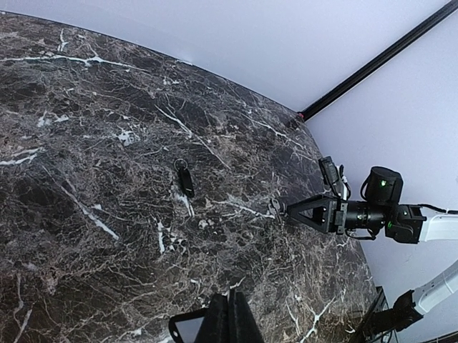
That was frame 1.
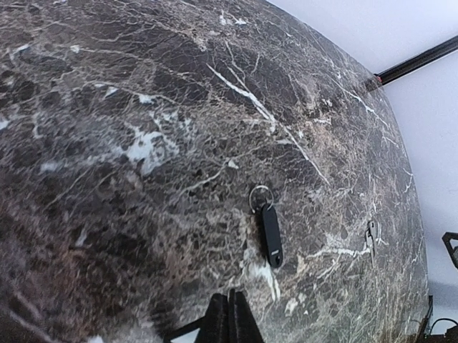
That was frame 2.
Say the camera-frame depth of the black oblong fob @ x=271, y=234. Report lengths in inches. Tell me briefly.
Close to 6.8 inches.
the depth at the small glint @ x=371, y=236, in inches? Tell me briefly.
That's 11.1 inches.
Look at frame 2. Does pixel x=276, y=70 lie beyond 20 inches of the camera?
no
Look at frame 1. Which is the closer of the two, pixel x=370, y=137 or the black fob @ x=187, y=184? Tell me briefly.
The black fob @ x=187, y=184, by the look of it.
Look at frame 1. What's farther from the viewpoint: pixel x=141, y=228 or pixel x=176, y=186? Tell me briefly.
Pixel x=176, y=186 is more distant.
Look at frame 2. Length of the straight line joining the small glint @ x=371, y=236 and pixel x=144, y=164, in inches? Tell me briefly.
They're about 11.8 inches apart.
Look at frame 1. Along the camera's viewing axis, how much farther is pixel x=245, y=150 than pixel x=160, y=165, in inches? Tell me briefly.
My estimate is 6.4 inches.
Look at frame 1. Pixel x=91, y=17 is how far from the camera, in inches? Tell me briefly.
That's 14.3 inches.
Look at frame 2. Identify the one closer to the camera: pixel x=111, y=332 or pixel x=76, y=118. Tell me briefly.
That's pixel x=111, y=332.
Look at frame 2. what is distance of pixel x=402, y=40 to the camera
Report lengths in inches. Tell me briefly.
Pixel x=402, y=40 sits about 17.8 inches away.
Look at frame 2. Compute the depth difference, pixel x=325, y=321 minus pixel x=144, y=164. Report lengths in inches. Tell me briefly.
Pixel x=325, y=321 sits 2.1 inches further back.
